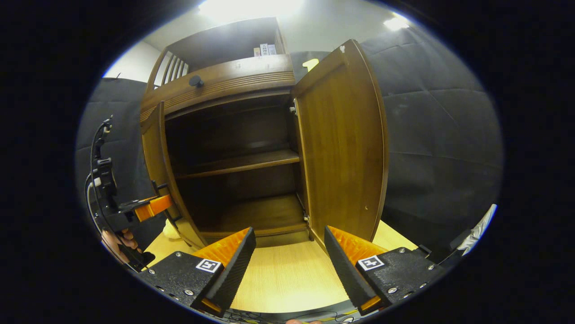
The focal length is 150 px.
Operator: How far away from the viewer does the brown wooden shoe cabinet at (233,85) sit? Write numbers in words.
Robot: Thirty-three centimetres
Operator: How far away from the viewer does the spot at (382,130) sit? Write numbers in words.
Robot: Twelve centimetres
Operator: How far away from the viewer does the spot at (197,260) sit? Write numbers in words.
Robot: Six centimetres
